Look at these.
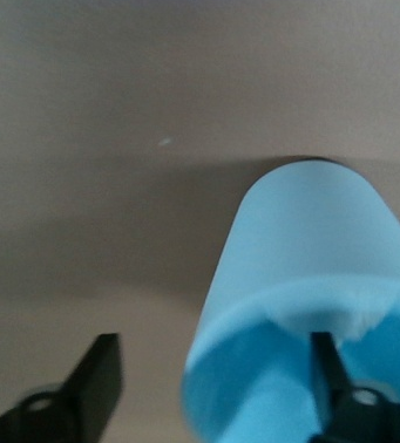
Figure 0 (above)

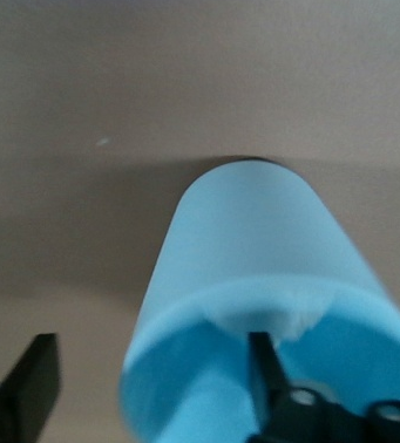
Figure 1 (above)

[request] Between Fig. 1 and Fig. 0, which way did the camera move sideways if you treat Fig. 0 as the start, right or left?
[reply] right
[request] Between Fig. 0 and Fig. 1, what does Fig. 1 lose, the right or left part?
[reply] left
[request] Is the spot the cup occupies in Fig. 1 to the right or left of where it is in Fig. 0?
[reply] left
